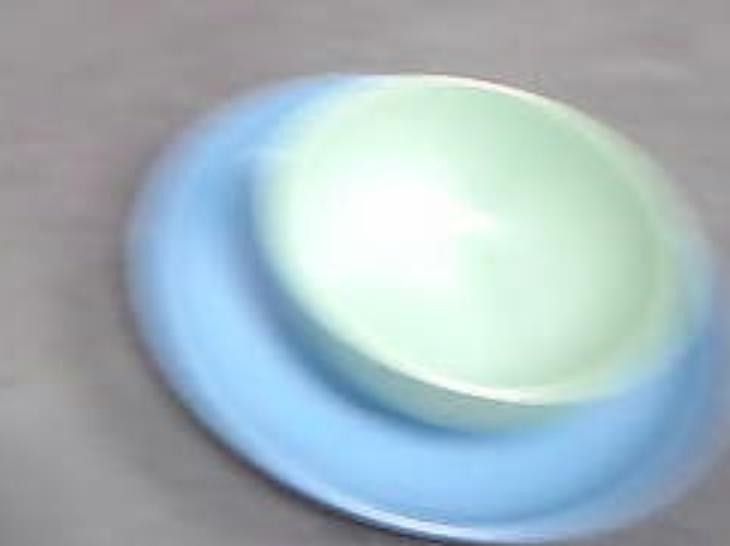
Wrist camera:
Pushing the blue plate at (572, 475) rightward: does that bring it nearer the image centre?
no
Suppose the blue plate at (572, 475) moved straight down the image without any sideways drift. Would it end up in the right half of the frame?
yes
